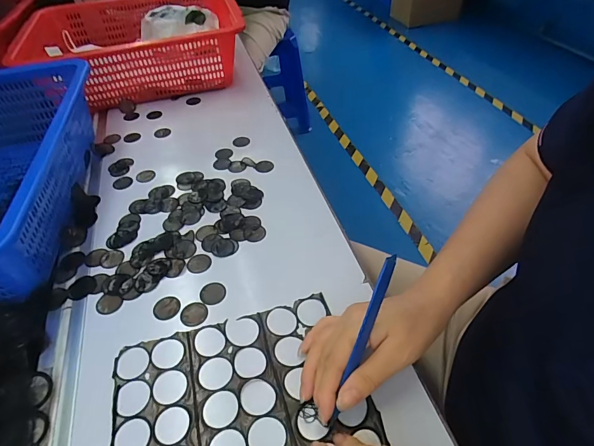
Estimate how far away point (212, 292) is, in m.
0.41
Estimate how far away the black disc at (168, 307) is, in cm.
39.6
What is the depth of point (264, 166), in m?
0.55
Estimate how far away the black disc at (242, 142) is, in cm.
60.2
